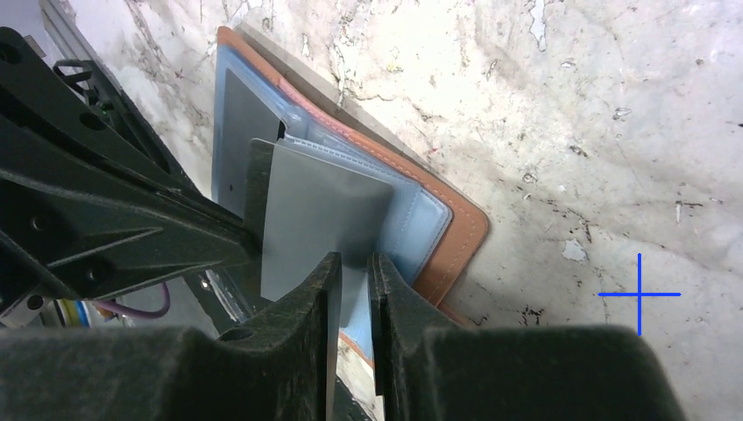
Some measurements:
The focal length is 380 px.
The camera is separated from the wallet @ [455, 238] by 13 cm.
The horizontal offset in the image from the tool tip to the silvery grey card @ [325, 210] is 1 cm to the left.
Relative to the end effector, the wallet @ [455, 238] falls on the right.
